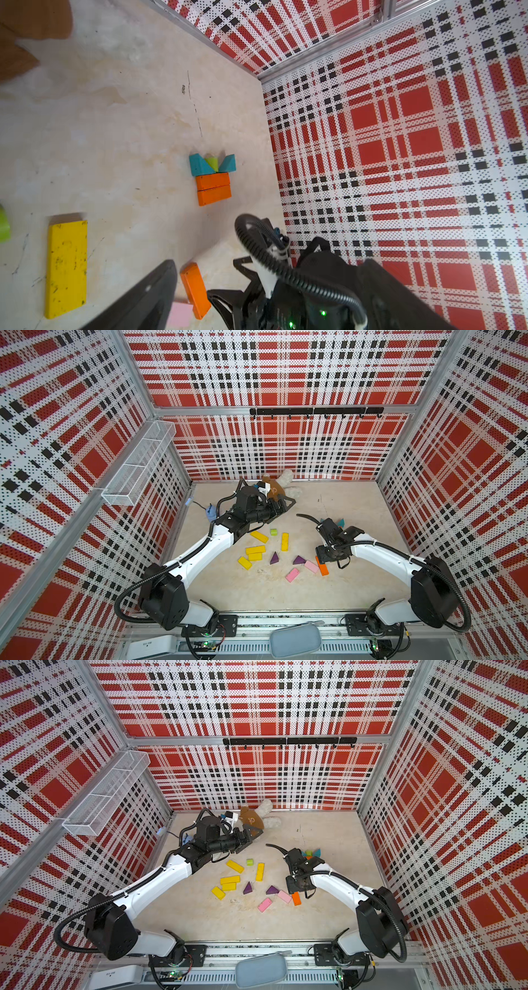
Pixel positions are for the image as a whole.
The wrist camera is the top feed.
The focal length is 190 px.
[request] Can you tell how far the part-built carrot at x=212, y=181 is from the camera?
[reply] Approximately 0.414 m
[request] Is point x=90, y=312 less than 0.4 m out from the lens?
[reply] Yep
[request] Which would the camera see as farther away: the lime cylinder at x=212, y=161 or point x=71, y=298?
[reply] The lime cylinder at x=212, y=161
